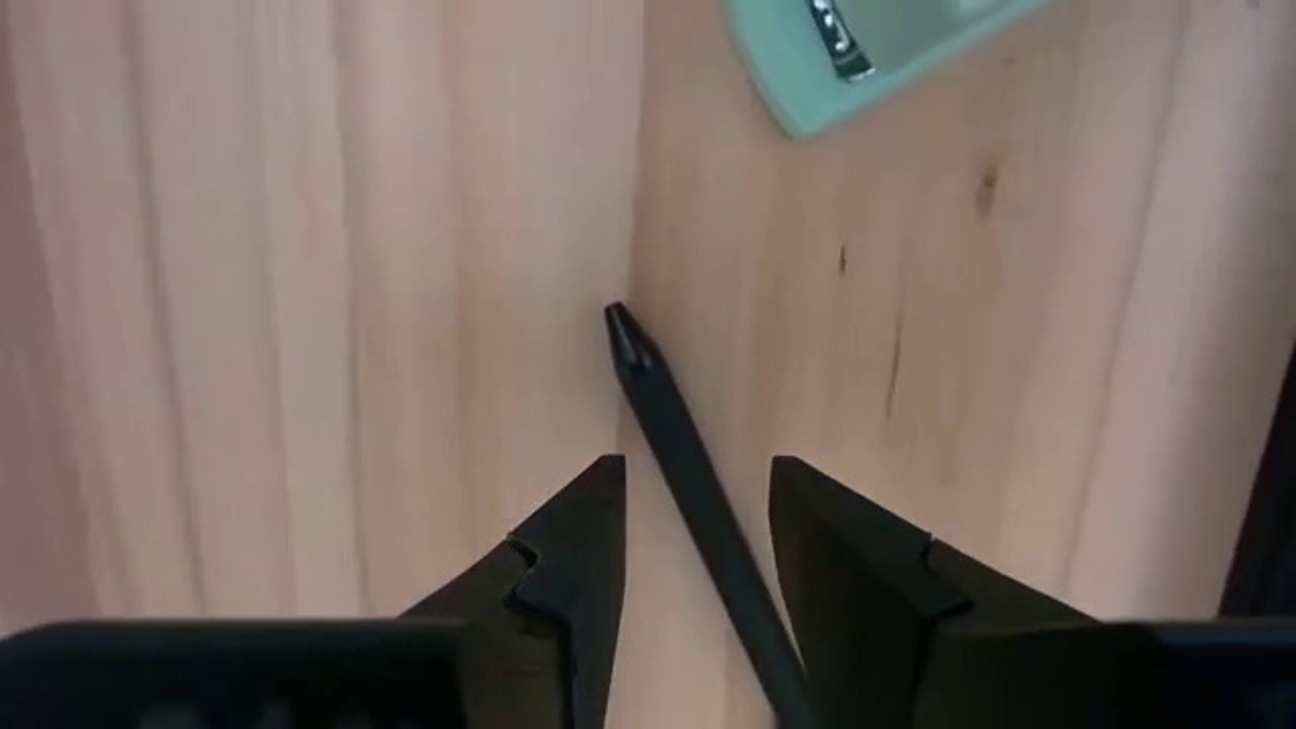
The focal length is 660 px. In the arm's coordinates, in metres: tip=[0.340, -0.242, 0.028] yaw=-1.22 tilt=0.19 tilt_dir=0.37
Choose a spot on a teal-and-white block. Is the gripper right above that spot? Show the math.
Teal-and-white block: at (871, 49)
Spot straight below the gripper: (694, 443)
Gap right in the picture: about 0.029 m
Gap up in the picture: about 0.073 m
Picture right, in the arm's axes = (cos(yaw), sin(yaw)) = (cos(-1.22), sin(-1.22)) = (0.344, -0.939)
Picture up, in the arm's axes = (-sin(yaw), cos(yaw)) = (0.939, 0.344)
Move = gap right * picture right + gap up * picture up = 0.029 * (0.344, -0.939) + 0.073 * (0.939, 0.344) = (0.079, -0.002) m
Goal = tip + move = (0.340, -0.242) + (0.079, -0.002) = (0.419, -0.244) m
Length of the move = sqrt(0.079^2 + (-0.002)^2) = 0.079 m
Lined up (within 0.02 m)? 0.079 >= 0.02, so no
